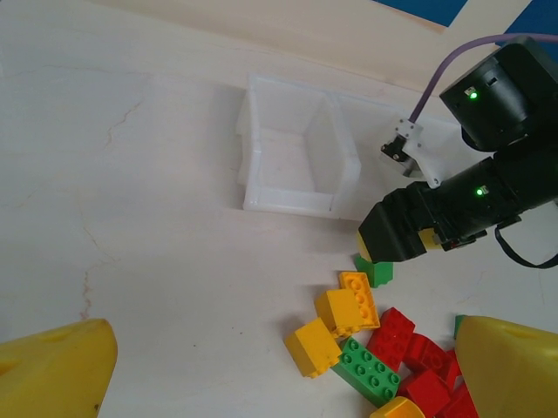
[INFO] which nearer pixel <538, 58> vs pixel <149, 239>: Pixel <538, 58>
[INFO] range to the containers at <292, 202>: 39.0 cm
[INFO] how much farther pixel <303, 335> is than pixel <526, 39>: 6.8 cm
